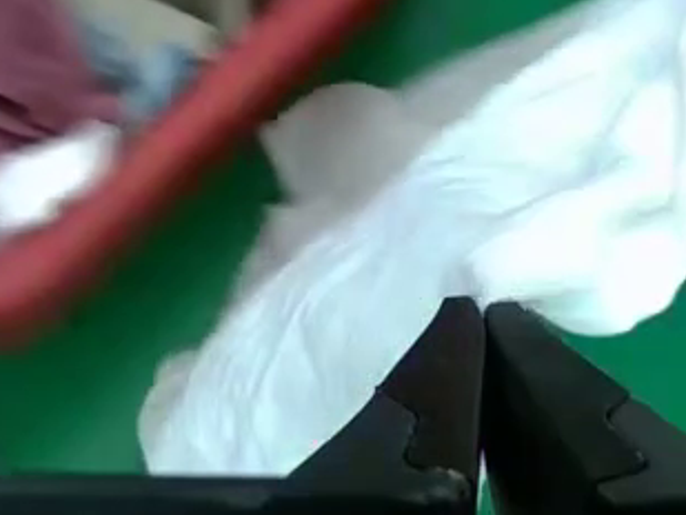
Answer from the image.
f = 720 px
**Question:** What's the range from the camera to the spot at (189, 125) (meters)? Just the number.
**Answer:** 0.324

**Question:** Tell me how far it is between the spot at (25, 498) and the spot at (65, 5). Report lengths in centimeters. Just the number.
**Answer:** 39.7

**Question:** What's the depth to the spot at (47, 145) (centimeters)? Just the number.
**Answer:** 29.6

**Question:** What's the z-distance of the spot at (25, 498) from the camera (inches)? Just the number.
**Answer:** 1.5

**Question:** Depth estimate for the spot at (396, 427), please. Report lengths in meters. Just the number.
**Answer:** 0.067

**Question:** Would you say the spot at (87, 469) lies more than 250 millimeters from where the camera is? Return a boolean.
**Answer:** true

